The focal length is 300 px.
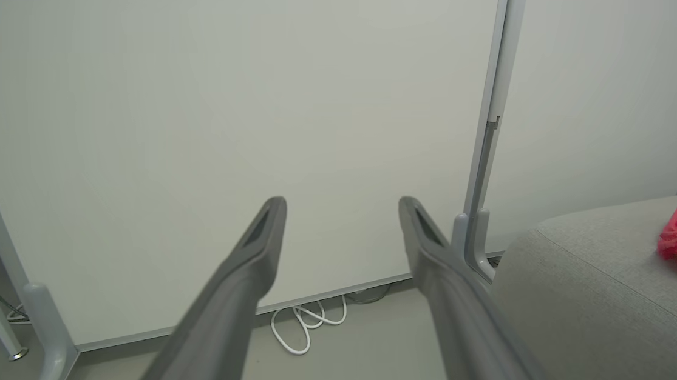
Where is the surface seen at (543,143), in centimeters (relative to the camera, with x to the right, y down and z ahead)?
(57.5, -13.0, 80.3)

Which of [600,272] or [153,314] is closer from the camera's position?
[600,272]

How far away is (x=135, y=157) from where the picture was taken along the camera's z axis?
0.520 metres

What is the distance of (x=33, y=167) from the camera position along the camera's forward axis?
48.1 cm

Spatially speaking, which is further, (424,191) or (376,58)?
(424,191)

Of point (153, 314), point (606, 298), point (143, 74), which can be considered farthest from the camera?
point (153, 314)

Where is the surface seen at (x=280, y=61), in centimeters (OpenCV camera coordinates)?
(-10.4, -23.2, 53.2)

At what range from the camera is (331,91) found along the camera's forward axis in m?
0.578

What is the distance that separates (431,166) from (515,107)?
0.896ft

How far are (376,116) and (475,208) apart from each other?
421mm

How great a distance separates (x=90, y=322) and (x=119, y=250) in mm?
183

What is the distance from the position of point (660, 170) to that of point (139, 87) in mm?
1651

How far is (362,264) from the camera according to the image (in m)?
0.760

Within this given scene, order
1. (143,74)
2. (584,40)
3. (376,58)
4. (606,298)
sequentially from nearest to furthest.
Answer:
(606,298) < (143,74) < (376,58) < (584,40)

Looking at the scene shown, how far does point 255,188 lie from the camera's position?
0.604 m

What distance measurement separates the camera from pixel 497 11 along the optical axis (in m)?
0.616

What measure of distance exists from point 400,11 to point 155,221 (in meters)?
0.617

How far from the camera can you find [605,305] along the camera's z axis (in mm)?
397

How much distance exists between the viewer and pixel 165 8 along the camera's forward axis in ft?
1.495

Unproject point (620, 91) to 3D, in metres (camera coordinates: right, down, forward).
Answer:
(0.839, -0.295, 0.816)

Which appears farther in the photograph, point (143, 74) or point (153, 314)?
point (153, 314)

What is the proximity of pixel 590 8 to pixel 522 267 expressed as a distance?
68.1cm

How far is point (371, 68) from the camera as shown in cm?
58.3
